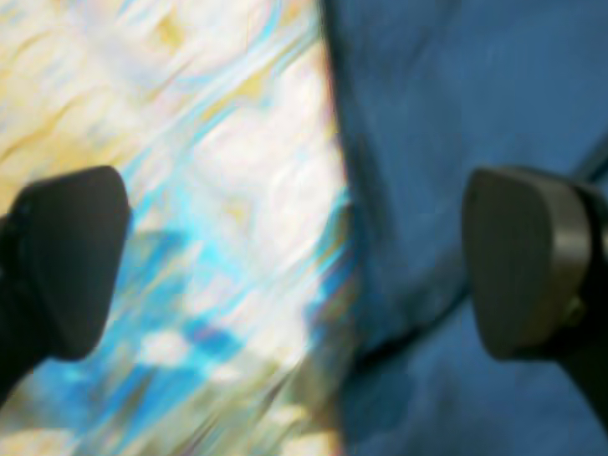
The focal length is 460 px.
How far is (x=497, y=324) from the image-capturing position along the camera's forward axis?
3.24 inches

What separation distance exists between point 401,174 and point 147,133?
0.109m

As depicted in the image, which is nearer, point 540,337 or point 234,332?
point 540,337

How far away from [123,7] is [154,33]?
0.63 inches

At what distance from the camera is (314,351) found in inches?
7.80

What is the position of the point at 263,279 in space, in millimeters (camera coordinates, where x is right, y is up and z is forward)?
(-17, -22, 195)

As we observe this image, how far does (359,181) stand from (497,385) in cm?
11.0

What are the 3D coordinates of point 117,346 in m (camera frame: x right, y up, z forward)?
(-0.077, -0.049, 0.188)

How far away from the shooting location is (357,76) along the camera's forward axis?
0.197 meters

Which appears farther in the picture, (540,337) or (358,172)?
(358,172)

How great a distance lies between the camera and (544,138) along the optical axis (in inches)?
8.08

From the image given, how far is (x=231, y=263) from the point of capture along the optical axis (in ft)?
0.633

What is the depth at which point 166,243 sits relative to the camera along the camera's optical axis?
19.0 cm

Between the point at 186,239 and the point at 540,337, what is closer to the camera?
the point at 540,337

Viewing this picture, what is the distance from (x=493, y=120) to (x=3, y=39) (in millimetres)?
208

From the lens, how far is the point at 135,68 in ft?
0.612

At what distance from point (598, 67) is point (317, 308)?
0.560 ft

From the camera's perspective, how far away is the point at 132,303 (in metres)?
0.189

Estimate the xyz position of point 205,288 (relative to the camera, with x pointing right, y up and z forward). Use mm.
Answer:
(-42, -25, 192)

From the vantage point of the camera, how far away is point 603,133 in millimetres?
208

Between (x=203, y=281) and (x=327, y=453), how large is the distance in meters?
0.093
